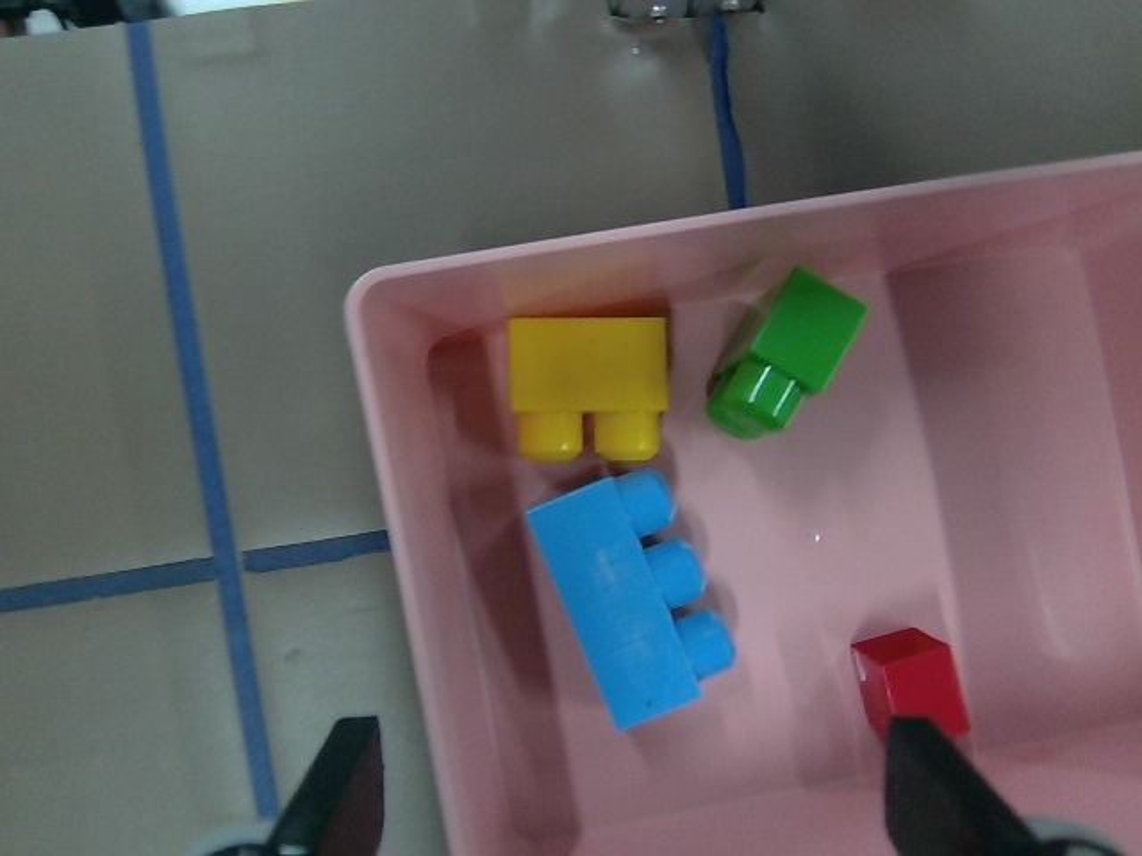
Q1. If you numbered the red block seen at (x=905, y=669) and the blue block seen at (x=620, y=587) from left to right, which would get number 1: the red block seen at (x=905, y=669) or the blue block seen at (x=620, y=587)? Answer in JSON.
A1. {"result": "the blue block"}

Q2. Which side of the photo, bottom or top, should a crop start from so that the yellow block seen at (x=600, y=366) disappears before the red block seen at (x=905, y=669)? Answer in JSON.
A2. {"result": "top"}

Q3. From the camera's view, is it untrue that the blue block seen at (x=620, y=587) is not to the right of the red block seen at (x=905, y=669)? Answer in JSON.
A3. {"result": "no"}

